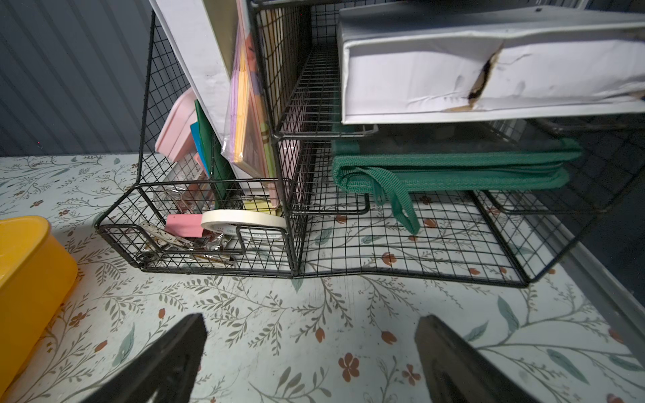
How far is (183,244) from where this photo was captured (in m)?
0.265

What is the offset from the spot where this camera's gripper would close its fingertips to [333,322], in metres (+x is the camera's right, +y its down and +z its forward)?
(0.018, 0.054, 0.107)

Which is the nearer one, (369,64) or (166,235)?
(369,64)

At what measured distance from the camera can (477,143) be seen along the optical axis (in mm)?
167

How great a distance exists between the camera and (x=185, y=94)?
231 millimetres

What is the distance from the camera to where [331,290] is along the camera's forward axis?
223 mm

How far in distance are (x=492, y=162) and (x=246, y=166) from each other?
0.614 feet

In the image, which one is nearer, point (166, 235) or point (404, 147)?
point (404, 147)

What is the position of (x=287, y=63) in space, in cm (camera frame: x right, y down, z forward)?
(-2.4, -11.8, 21.5)

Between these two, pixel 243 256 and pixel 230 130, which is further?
pixel 243 256

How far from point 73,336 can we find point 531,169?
408 mm

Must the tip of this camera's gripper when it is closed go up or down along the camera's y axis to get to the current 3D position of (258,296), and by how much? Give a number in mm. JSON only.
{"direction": "down", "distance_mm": 42}

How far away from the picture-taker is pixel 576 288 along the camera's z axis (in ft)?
0.657

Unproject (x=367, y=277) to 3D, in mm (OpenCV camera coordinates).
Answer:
(55, 76, 228)

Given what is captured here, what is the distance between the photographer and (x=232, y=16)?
19.7cm

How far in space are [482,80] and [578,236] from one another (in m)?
0.130

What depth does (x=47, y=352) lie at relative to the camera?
0.670 ft

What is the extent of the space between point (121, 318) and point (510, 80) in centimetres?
35.6

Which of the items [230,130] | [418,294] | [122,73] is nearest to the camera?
[230,130]

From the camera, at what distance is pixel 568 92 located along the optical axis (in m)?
0.123

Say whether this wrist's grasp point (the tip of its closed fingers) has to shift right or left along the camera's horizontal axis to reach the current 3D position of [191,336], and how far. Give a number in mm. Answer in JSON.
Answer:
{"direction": "left", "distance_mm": 47}

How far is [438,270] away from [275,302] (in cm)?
16.4

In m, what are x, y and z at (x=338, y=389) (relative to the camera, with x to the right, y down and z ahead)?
(0.020, 0.134, 0.169)

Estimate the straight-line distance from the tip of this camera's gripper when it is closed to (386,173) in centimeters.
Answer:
11.2

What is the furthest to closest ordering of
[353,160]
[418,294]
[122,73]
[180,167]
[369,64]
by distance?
[122,73] → [180,167] → [418,294] → [353,160] → [369,64]

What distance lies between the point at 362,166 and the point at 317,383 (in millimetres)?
158

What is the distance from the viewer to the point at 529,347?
17.5 cm
